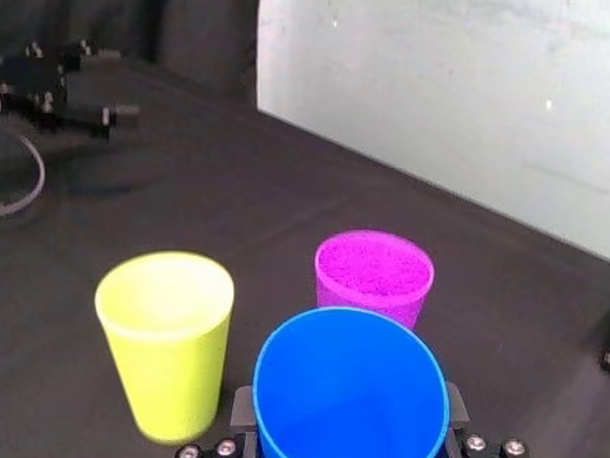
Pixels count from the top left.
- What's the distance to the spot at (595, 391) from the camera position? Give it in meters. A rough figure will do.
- Approximately 0.33 m.
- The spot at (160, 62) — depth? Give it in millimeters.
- Estimated at 969 mm.
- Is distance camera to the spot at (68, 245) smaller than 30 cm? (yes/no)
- no
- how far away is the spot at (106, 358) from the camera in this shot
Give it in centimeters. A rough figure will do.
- The depth is 33 cm.
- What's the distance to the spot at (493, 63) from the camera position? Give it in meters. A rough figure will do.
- It's roughly 0.75 m from the lens.
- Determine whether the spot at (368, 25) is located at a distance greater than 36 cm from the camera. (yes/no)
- yes
